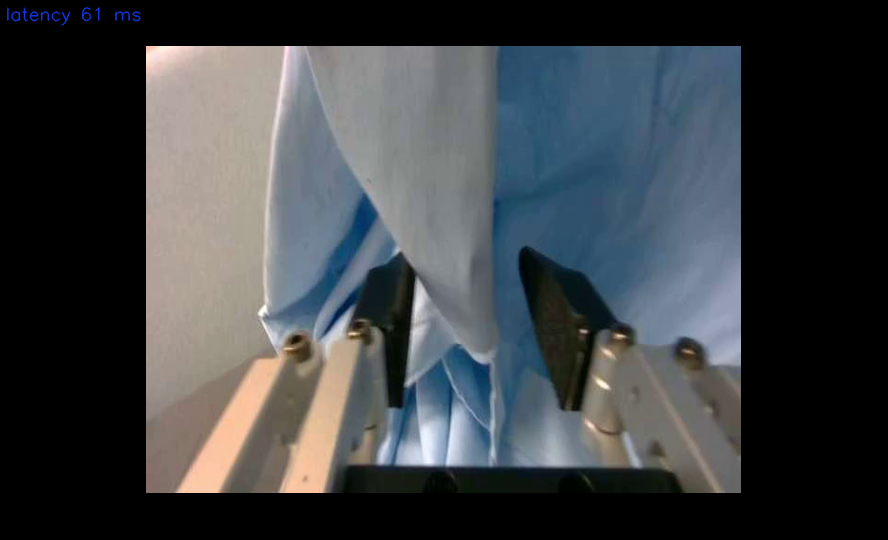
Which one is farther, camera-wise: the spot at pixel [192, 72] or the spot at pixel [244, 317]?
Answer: The spot at pixel [244, 317].
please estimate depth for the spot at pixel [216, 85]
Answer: 430 mm.
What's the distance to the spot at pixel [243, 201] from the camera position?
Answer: 462 mm.
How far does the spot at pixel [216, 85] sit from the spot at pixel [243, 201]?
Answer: 123 mm.
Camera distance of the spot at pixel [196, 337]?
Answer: 482 mm.
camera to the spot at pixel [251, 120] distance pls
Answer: 446 mm.
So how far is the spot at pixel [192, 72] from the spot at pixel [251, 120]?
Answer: 82 mm.
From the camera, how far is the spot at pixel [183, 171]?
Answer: 439 mm.
